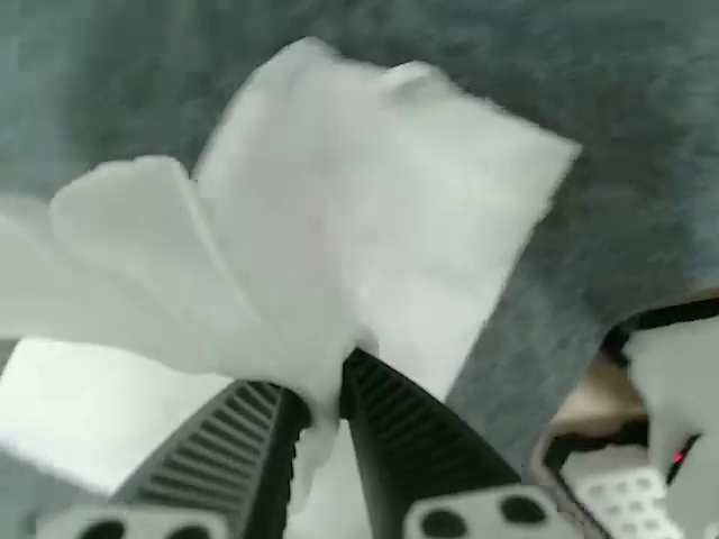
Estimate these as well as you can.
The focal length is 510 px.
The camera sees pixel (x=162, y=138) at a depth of 18 centimetres.
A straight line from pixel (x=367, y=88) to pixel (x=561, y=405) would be 14 centimetres long.
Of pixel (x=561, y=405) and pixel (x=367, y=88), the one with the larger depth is pixel (x=561, y=405).
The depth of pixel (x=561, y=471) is 21 centimetres.
